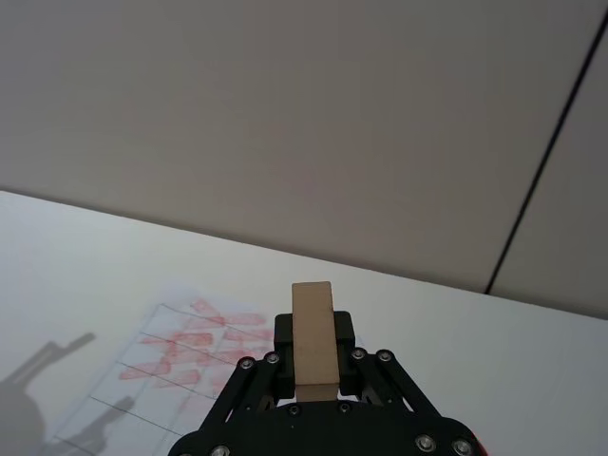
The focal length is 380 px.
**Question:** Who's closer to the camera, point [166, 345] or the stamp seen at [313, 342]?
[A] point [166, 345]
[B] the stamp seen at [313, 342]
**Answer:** B

